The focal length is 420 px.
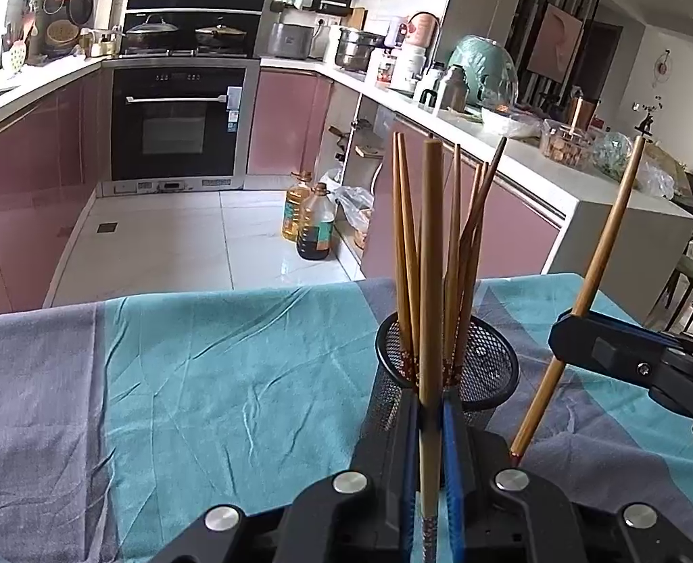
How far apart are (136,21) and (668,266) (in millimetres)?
2852

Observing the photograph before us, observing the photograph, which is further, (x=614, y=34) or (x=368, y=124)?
(x=614, y=34)

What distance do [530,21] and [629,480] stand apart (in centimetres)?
365.4

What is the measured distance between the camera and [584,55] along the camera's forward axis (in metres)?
3.143

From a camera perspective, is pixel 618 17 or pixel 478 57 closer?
pixel 478 57

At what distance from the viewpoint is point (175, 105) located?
1.982 metres

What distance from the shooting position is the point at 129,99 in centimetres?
184.7

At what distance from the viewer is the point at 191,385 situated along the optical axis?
302mm

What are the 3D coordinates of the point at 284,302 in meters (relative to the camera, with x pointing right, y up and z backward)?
(-0.058, -0.019, -0.390)

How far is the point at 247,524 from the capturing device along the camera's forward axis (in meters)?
0.069

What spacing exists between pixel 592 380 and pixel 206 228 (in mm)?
1913

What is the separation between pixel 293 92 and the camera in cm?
216.0

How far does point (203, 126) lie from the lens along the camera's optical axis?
2108 mm

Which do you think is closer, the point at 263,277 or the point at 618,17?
the point at 263,277

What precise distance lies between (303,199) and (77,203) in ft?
3.826

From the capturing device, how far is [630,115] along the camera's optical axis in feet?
11.672

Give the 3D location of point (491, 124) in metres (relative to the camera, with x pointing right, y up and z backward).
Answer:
(0.389, 0.445, -1.052)
